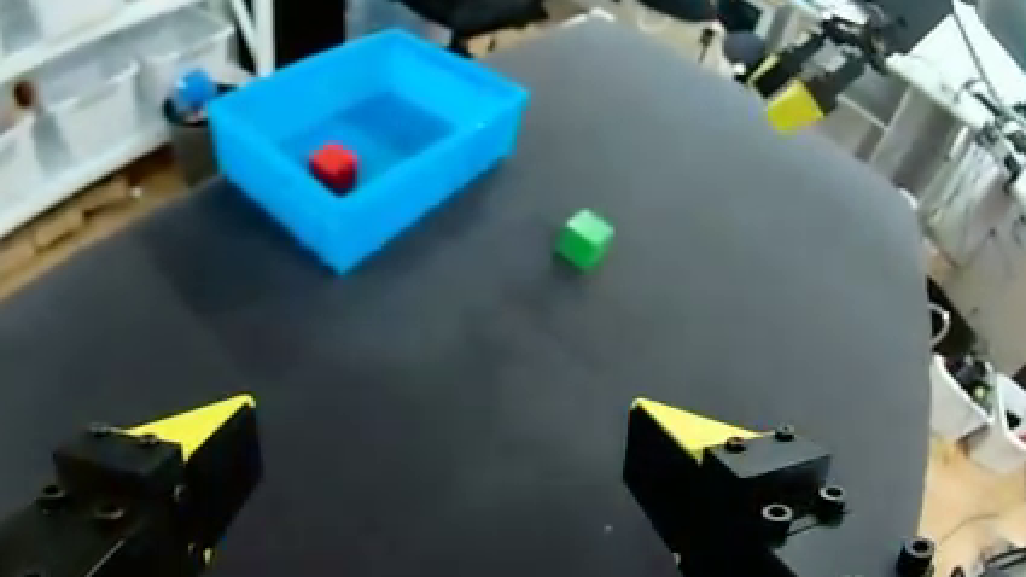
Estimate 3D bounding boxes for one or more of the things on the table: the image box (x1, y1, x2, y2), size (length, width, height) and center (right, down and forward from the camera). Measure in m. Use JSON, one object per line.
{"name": "green cube", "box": [555, 210, 616, 273], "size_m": [0.036, 0.033, 0.027], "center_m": [0.058, -0.034, 0.403]}

